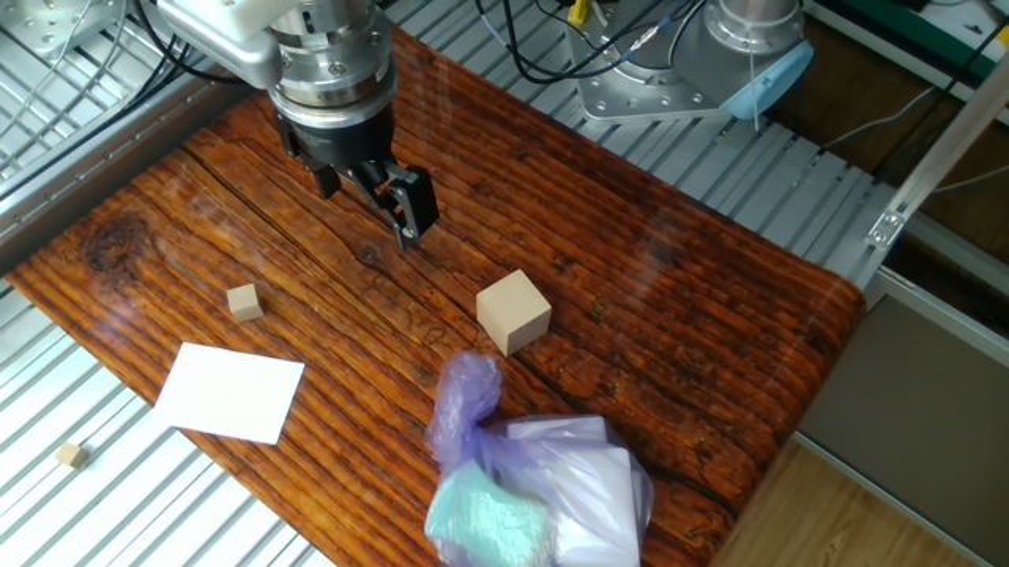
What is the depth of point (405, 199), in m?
0.547
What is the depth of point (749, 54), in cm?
83.3
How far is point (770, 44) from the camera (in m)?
0.824
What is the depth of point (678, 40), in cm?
90.7
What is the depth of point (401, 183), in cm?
53.9
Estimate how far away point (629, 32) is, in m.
0.963
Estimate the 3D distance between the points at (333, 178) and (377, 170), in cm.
11.6
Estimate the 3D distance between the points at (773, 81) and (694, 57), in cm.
10.3
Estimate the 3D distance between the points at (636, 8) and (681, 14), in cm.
6.2
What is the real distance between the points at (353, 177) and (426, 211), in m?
0.064
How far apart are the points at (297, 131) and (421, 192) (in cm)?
10.1
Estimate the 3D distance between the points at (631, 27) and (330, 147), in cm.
57.8
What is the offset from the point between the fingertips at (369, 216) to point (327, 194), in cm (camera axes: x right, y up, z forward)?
-3.9, 2.0, 0.4
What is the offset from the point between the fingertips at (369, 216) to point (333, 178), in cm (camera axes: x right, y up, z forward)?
-3.2, 3.4, 0.0
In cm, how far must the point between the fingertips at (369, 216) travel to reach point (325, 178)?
5.0
